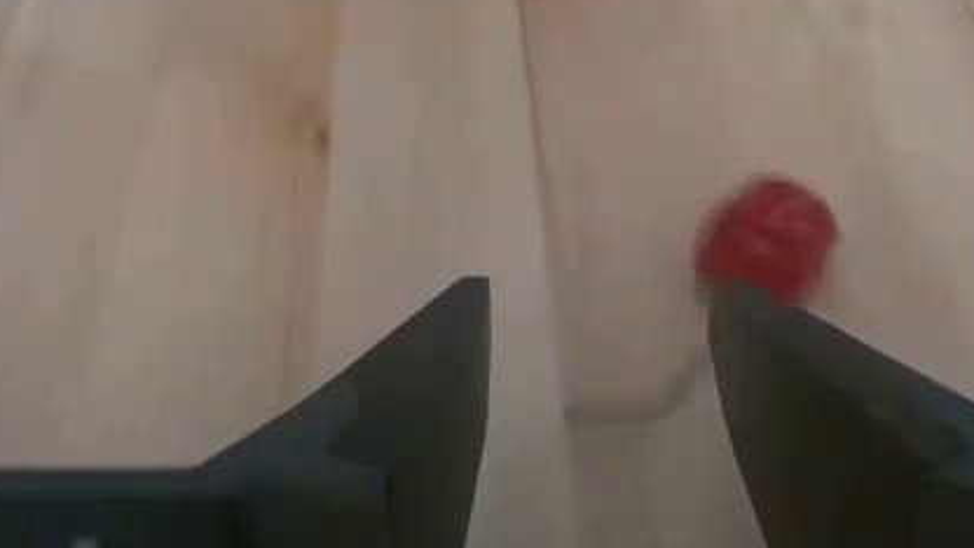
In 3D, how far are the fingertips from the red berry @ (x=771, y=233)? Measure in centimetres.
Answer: 3.7
